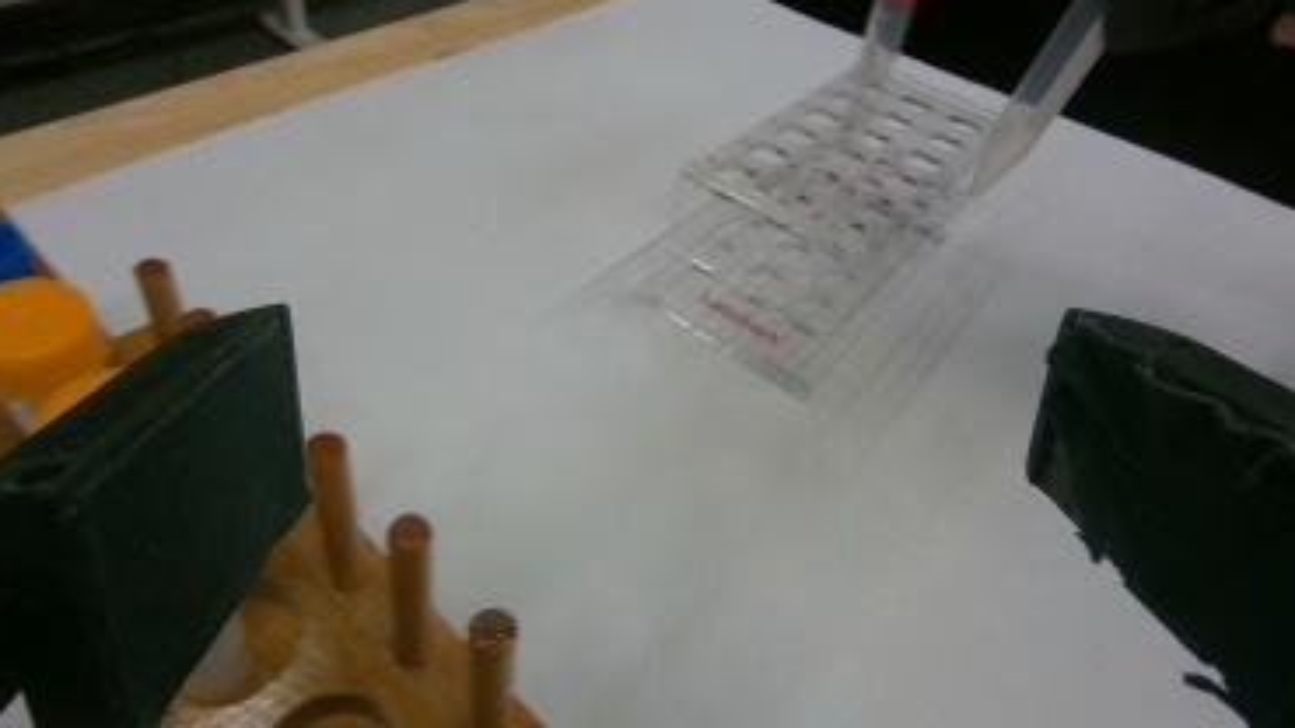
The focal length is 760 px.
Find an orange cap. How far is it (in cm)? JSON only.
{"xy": [29, 341], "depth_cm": 12.8}
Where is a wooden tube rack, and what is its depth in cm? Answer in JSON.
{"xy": [365, 663], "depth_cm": 13.5}
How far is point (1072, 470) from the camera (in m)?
0.079
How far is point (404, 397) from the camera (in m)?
0.288
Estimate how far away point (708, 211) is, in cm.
30.3
